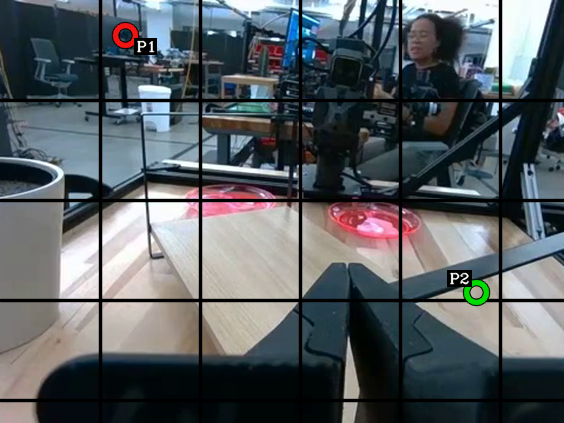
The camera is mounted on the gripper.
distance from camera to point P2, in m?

0.470

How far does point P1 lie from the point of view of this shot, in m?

5.119

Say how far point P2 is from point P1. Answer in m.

5.691

